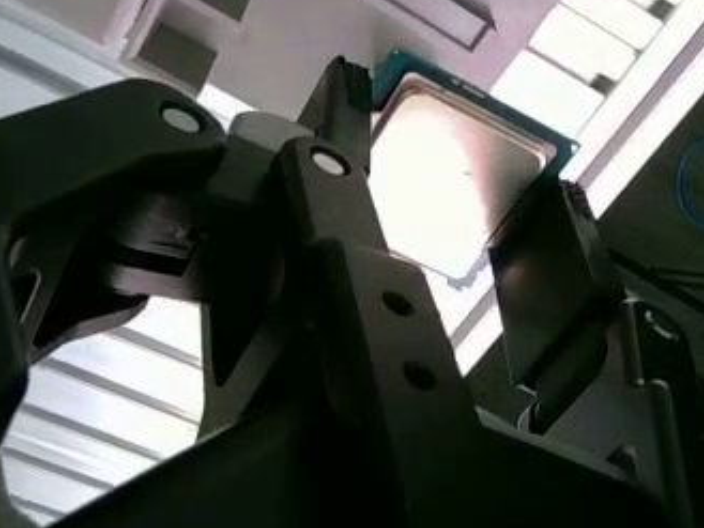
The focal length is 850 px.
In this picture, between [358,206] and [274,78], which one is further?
[274,78]

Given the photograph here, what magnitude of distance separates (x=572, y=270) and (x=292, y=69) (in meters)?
0.249

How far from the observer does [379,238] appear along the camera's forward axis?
0.100 meters

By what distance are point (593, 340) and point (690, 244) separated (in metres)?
1.420

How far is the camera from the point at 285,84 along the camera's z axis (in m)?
0.364

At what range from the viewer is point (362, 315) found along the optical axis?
8.4 centimetres

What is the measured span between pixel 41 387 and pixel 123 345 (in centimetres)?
6.0

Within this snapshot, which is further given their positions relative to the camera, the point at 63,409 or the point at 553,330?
the point at 63,409

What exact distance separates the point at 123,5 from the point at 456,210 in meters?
0.105

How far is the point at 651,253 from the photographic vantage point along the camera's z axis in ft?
4.745

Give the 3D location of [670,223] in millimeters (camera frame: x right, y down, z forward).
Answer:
(540, -69, 1409)

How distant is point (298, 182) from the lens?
10.3 centimetres

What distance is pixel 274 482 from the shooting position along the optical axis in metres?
0.073

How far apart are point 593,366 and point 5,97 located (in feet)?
1.089

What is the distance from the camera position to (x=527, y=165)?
0.145m

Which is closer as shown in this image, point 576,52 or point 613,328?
point 613,328

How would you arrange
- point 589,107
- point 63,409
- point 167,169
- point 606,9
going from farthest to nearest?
point 63,409
point 589,107
point 606,9
point 167,169

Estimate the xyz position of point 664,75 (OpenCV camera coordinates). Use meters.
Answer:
(0.137, -0.083, 0.363)

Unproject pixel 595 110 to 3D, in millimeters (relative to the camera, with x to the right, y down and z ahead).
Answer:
(110, -69, 374)

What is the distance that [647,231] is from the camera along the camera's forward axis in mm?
1420

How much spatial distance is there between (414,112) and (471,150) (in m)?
0.013

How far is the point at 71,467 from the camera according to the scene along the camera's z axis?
1.699ft

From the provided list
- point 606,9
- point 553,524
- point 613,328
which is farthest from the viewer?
point 606,9
